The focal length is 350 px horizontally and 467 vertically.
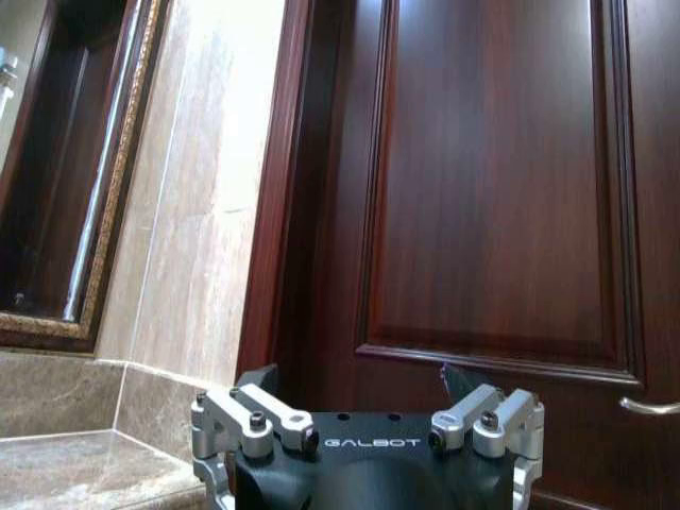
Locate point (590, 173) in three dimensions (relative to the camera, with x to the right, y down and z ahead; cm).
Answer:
(36.3, -9.5, 50.2)

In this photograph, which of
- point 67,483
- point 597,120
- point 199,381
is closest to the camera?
point 67,483

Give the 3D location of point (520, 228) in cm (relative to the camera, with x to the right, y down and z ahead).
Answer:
(27.6, -3.6, 53.4)

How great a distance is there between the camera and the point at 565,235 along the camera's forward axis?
50.2cm

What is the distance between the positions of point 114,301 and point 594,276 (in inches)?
36.20

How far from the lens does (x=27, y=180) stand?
133.2 cm

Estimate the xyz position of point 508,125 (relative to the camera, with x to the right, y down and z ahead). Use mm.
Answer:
(278, -169, 577)

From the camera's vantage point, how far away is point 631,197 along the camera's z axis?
465 millimetres

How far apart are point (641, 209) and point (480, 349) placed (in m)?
0.250

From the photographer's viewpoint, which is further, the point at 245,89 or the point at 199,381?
the point at 245,89

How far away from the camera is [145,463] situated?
0.575 meters

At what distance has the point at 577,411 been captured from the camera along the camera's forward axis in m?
0.435

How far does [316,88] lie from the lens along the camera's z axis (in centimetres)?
73.1

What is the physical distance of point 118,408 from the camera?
0.753 meters

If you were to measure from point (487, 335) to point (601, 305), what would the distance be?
0.490ft

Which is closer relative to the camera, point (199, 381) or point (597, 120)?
point (597, 120)

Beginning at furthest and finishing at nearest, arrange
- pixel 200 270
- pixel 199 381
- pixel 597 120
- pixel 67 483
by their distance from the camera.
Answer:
1. pixel 200 270
2. pixel 199 381
3. pixel 597 120
4. pixel 67 483

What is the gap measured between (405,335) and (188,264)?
0.496 metres

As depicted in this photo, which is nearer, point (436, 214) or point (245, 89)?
point (436, 214)

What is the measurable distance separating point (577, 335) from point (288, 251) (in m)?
0.466

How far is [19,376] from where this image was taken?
626 mm

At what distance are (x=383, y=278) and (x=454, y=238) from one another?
135mm

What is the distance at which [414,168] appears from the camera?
645 millimetres
